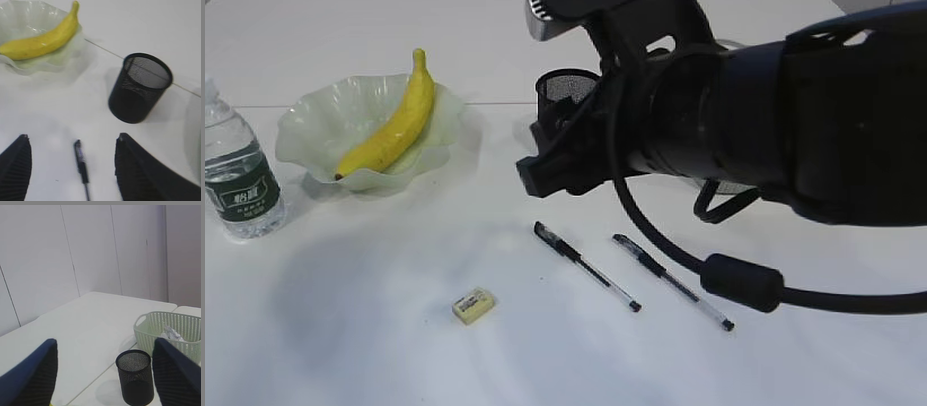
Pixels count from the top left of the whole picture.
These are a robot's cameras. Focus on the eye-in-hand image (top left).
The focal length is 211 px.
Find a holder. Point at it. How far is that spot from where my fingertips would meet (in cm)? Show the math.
Where the fingertips would meet: pixel (72, 139), depth: about 12.1 cm
Holder: pixel (140, 88), depth: about 32.7 cm
Forward = object depth - fingertip depth = 32.7 - 12.1 = 20.6 cm
Right of the fingertips: about 10.3 cm
Down from the fingertips: about -3.6 cm
Distance = sqrt(forward^2 + right^2 + down^2) = sqrt(20.6^2 + 10.3^2 + (-3.6)^2) = 23.3 cm
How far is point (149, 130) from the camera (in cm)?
39.7
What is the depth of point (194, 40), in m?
0.607
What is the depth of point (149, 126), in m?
0.403
